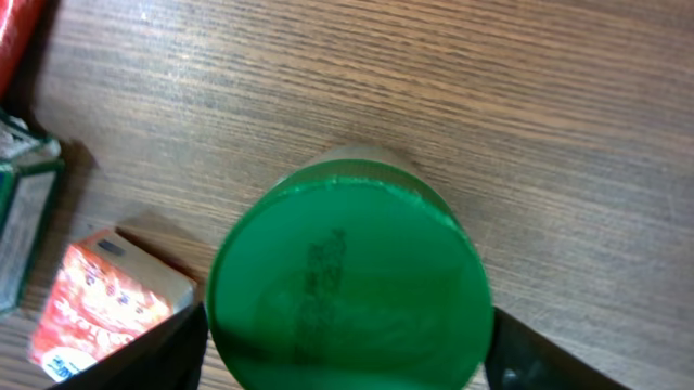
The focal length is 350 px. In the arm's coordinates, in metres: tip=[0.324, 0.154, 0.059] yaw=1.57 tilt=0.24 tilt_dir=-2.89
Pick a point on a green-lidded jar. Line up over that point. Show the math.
Green-lidded jar: at (350, 299)
Spot straight below the gripper: (342, 323)
Error right in the picture ≈ 0.003 m
Error up in the picture ≈ 0.017 m
Picture right, in the arm's axes = (cos(yaw), sin(yaw)) = (cos(1.57), sin(1.57)) = (0.001, 1.000)
Picture up, in the arm's axes = (-sin(yaw), cos(yaw)) = (-1.000, 0.001)
Move = error right * picture right + error up * picture up = 0.003 * (0.001, 1.000) + 0.017 * (-1.000, 0.001) = (-0.017, 0.003) m
Target = tip + move = (0.324, 0.154) + (-0.017, 0.003) = (0.307, 0.157) m
Length of the move = sqrt((-0.017)^2 + 0.003^2) = 0.017 m
Lined up to begin with (within 0.02 m)? 0.017 < 0.02, so yes
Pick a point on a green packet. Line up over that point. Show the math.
Green packet: at (29, 151)
Spot straight below the gripper: (342, 323)
Error right in the picture ≈ -0.143 m
Error up in the picture ≈ 0.041 m
Picture right, in the arm's axes = (cos(yaw), sin(yaw)) = (cos(1.57), sin(1.57)) = (0.001, 1.000)
Picture up, in the arm's axes = (-sin(yaw), cos(yaw)) = (-1.000, 0.001)
Move = error right * picture right + error up * picture up = -0.143 * (0.001, 1.000) + 0.041 * (-1.000, 0.001) = (-0.041, -0.143) m
Target = tip + move = (0.324, 0.154) + (-0.041, -0.143) = (0.283, 0.011) m
Length of the move = sqrt((-0.041)^2 + (-0.143)^2) = 0.149 m
Lined up to begin with (within 0.02 m)? 0.149 >= 0.02, so no
